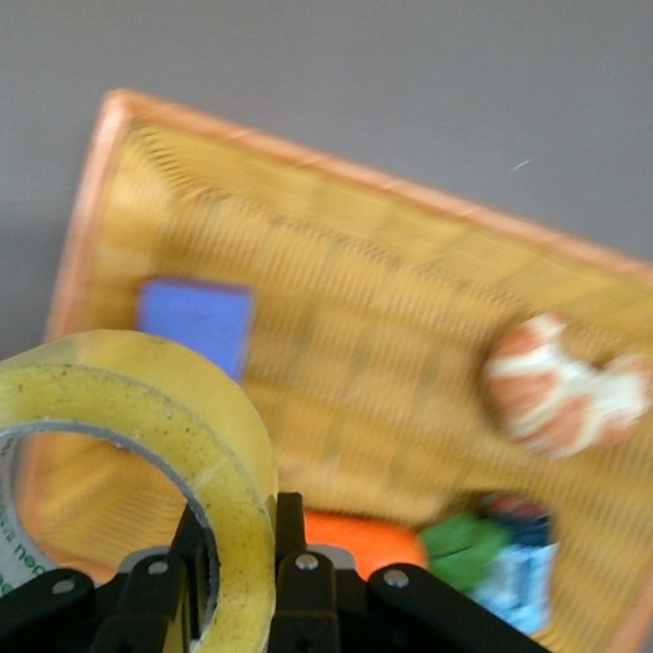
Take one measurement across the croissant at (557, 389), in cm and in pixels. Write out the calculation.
Real span ≈ 9.5 cm
Edge pixels: (489, 358), (635, 424)
Span in pixels = √((635 − 489)² + (424 − 358)²) = 160 px
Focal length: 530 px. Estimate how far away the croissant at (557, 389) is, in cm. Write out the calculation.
Depth = focal length × real span / span in pixels = 530 × 9.5 / 160 = 31.5 cm
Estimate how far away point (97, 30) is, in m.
0.34
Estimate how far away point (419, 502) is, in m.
0.38
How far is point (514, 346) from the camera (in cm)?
33.0
